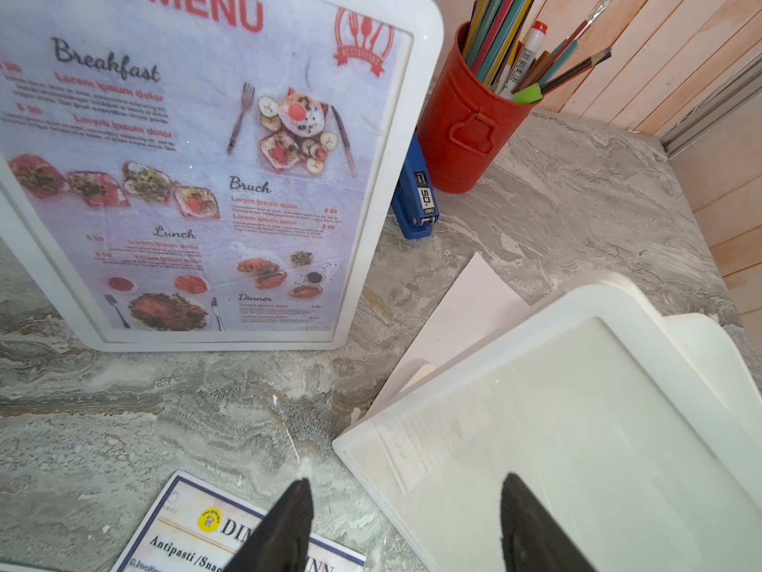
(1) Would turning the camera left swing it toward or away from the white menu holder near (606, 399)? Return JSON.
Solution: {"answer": "away from"}
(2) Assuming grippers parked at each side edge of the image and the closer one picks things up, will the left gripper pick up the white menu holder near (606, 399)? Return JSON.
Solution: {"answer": "no"}
